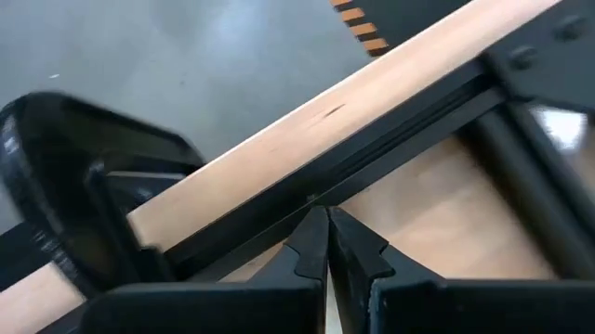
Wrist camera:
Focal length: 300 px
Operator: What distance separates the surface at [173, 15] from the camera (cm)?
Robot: About 103.2 cm
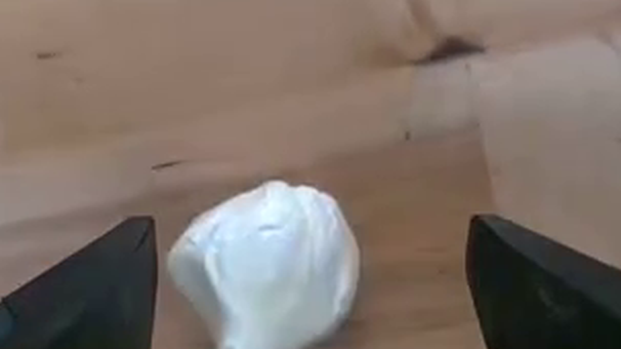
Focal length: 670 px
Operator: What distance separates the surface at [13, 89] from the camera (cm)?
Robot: About 13.1 cm
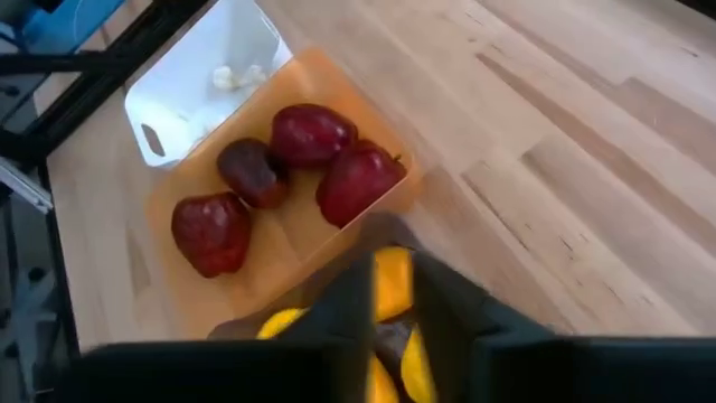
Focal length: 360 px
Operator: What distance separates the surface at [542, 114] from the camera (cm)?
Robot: About 32.1 cm
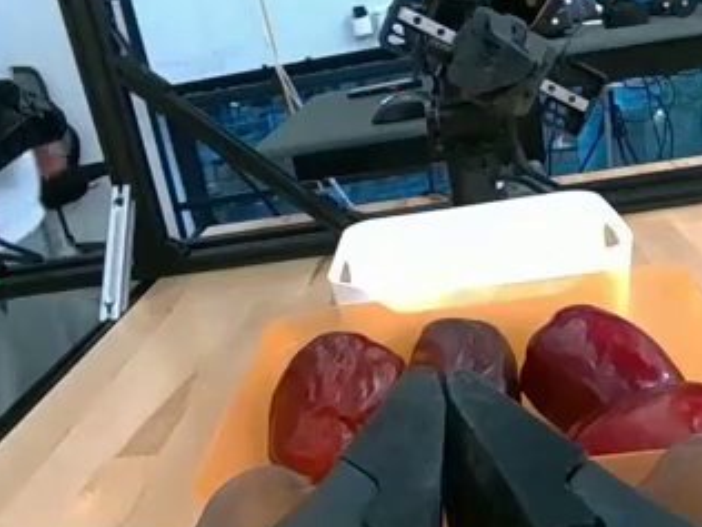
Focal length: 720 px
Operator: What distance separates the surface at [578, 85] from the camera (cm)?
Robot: About 57.8 cm
